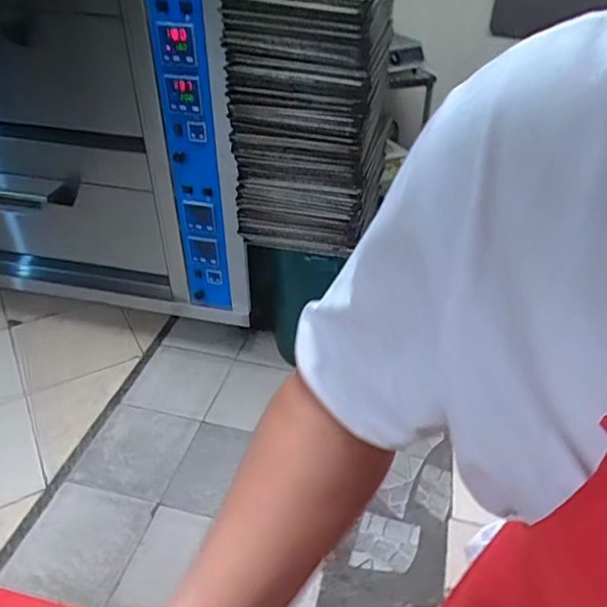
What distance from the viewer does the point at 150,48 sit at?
1297 millimetres

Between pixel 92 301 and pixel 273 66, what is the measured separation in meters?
1.22

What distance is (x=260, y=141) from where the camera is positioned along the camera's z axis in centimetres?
141.1

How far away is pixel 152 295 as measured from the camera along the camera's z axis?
6.768ft

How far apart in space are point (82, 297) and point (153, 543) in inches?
40.13

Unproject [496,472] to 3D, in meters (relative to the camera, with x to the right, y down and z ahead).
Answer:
(0.087, 0.076, 0.243)

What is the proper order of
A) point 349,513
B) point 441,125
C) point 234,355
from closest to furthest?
point 441,125, point 349,513, point 234,355

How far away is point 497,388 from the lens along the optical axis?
22.9cm

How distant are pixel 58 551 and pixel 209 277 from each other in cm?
91.1

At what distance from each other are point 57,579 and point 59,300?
1115 mm

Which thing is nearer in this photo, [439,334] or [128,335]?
[439,334]

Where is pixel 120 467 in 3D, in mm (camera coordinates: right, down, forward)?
(-556, 498, 1669)

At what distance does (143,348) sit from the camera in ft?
7.21

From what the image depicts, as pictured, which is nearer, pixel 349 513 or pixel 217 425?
pixel 349 513

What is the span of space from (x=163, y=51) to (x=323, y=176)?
20.21 inches

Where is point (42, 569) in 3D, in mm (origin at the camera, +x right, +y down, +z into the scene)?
(-654, 667, 1383)

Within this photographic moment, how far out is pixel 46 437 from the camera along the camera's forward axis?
1822 mm

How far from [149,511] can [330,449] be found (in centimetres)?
134.0

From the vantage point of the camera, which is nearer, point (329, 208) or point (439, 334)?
point (439, 334)

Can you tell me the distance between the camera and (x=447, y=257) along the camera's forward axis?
0.751 feet

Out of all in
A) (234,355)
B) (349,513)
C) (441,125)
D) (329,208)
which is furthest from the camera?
(234,355)

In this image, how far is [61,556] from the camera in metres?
1.41

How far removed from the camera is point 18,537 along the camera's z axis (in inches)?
60.02
